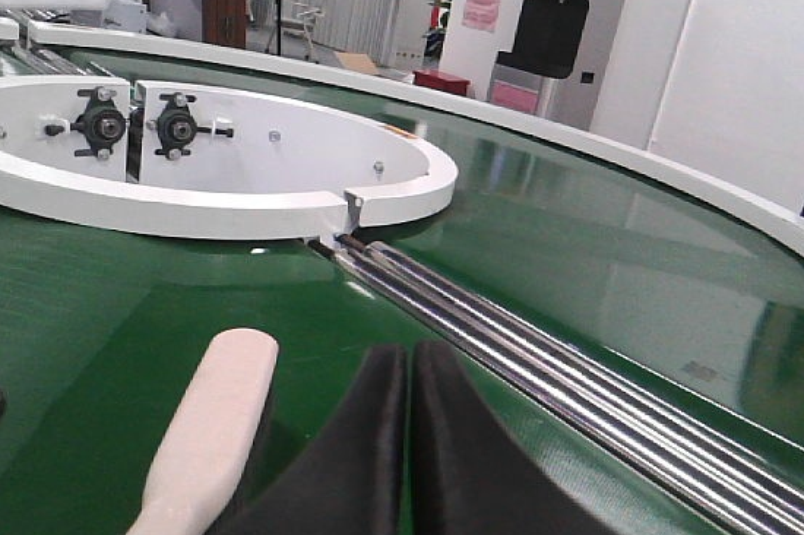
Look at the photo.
Ignoring sideways offset, the green conveyor at (91, 320) is ahead of the fingertips along the gripper's pointing direction by 33.8 cm.
With respect to the fingers, the green conveyor at (91, 320) is located on the left.
